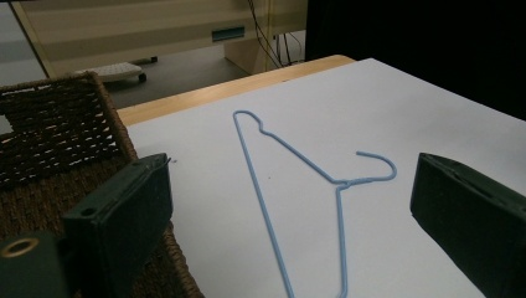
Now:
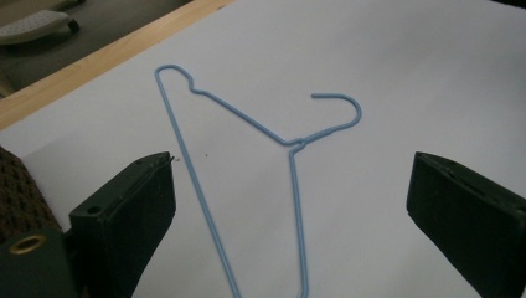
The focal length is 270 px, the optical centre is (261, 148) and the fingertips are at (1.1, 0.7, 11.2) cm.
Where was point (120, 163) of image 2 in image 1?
[202, 172]
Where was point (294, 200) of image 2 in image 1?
[338, 223]
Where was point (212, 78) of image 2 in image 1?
[277, 126]
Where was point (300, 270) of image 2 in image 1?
[341, 275]
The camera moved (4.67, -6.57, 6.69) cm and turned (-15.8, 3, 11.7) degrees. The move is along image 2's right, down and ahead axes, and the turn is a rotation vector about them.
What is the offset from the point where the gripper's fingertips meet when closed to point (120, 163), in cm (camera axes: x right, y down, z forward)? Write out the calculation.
Match in image 1: (202, 172)
Lens distortion: small
Corrected for the turn = (202, 172) rotated by (15.8, -3, -11.7) degrees = (185, 111)
Parallax in x = 185 - 120 = 65 px
Pixels from centre = 185 - 261 = -76 px
Depth = (focal length · move right - pixels from centre · move ahead) / parallax = (270 · 4.67 - (-76) · 6.69) / 65 = (1260.9 - (-508.44)) / 65 = 1769.34 / 65 = 27.2 cm
Right of the camera = (x - centre x) · depth / focal length = (120 - 261) · 27.2 / 270 = -14.2 cm
Down from the camera = (y - centre y) · depth / focal length = (163 - 148) · 27.2 / 270 = 1.5 cm
Offset = (right, down, depth) - fingertips = (-14.2, 1.5, 27.2) - (1.1, 0.7, 11.2) = (-15.3, 0.8, 16.0) cm
Between the fingers? no
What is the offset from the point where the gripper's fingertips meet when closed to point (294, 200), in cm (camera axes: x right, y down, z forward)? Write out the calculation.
Match in image 1: (338, 223)
Lens distortion: small
Corrected for the turn = (338, 223) rotated by (15.8, -3, -11.7) degrees = (327, 132)
Parallax in y = 132 - 200 = -68 px
Pixels from centre = 132 - 148 = -16 px
Depth = (focal length · move down - pixels from centre · move ahead) / parallax = (270 · (-6.57) - (-16) · 6.69) / (-68) = (-1773.9 - (-107.04)) / (-68) = -1666.86 / (-68) = 24.5 cm
Right of the camera = (x - centre x) · depth / focal length = (294 - 261) · 24.5 / 270 = 3.0 cm
Down from the camera = (y - centre y) · depth / focal length = (200 - 148) · 24.5 / 270 = 4.7 cm
Offset = (right, down, depth) - fingertips = (3.0, 4.7, 24.5) - (1.1, 0.7, 11.2) = (1.9, 4.0, 13.3) cm
Between the fingers? no
